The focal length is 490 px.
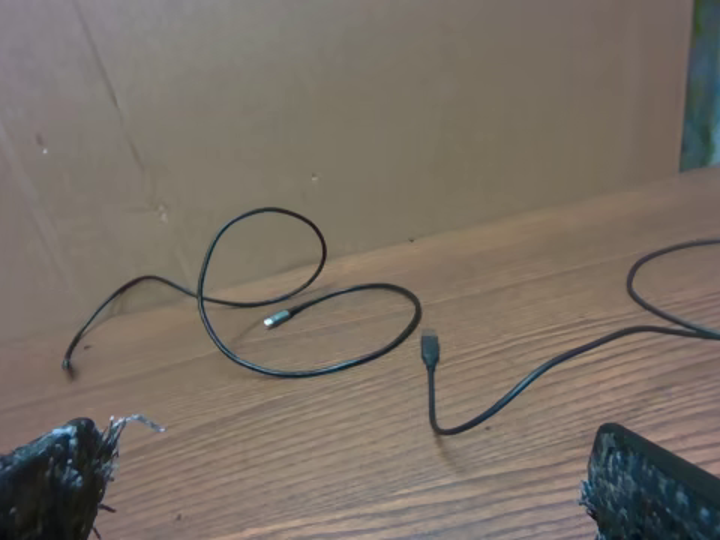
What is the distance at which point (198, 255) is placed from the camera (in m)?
0.622

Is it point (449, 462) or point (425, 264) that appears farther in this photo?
point (425, 264)

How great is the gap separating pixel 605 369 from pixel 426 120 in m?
0.355

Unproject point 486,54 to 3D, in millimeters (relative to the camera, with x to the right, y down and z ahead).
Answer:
(147, -249, 561)

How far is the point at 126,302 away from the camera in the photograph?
635 mm

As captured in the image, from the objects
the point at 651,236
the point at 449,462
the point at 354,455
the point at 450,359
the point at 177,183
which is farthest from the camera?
the point at 177,183

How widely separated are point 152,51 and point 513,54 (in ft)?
1.339

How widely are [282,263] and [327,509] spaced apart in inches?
14.95

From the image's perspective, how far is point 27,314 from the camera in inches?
24.72

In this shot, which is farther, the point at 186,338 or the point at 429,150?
the point at 429,150

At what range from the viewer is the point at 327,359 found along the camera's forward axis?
1.458 feet

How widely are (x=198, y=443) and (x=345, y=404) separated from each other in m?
0.120

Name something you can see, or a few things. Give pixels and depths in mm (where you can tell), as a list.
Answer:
- looped cable [300,372]
- brown cardboard wall [329,104]: 565 mm

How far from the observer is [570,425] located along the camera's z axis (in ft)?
1.042

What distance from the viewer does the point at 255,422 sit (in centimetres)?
38.8

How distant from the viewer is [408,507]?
290 millimetres

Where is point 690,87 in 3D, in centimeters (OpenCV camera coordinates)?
(41.4, -22.8, 60.6)

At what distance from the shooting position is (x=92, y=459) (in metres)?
0.084
